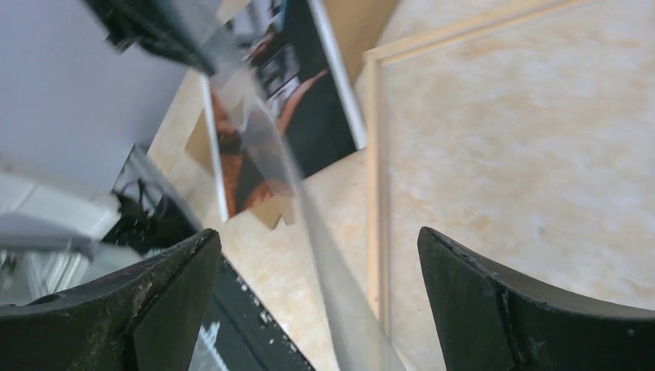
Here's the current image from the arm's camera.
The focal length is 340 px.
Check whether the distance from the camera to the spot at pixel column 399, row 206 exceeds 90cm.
no
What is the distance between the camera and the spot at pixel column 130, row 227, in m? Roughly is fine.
0.53m.
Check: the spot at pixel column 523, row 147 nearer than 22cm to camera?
no
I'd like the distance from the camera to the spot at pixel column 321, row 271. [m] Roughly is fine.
I'd say 0.46m.
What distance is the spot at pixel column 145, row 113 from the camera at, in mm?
Roughly 781mm from the viewpoint.
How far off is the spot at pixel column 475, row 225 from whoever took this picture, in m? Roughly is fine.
Roughly 0.36m from the viewpoint.
